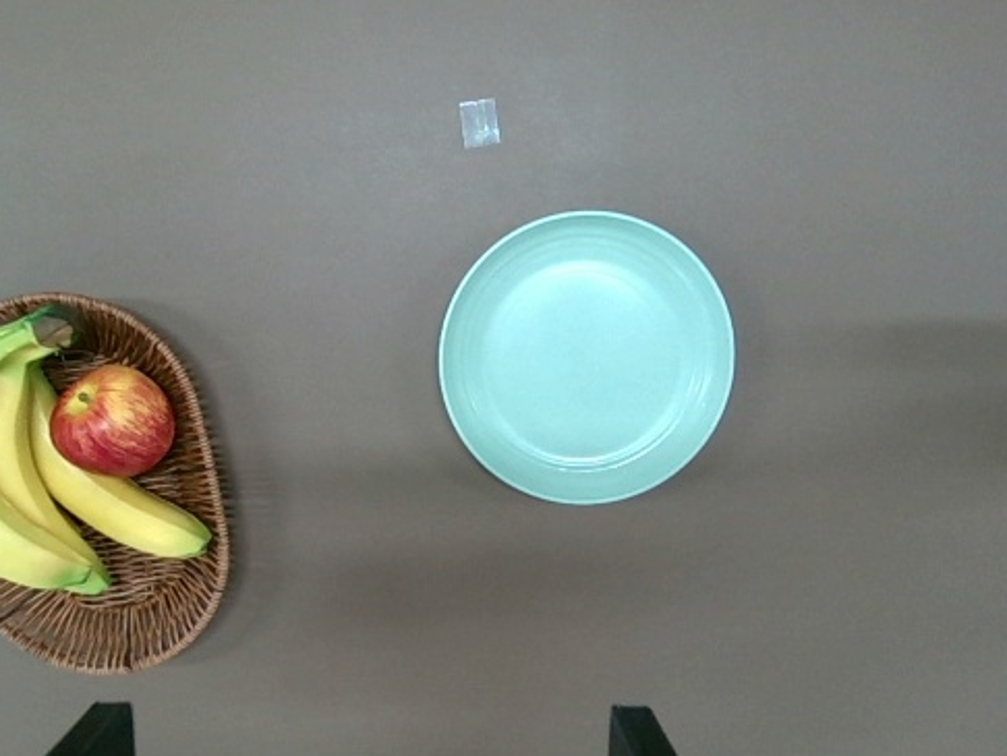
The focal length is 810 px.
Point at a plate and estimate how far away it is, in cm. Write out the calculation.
Pixel: (587, 353)
Edge pixels: (440, 358), (734, 358)
Size in the image = 734 - 440 = 294 px
Physical size ~ 19.5 cm
Depth = focal length * physical size / size in the image = 810 * 19.5 / 294 = 53.7 cm
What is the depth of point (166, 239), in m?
0.56
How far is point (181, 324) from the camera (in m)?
0.57
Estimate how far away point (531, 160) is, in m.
0.54
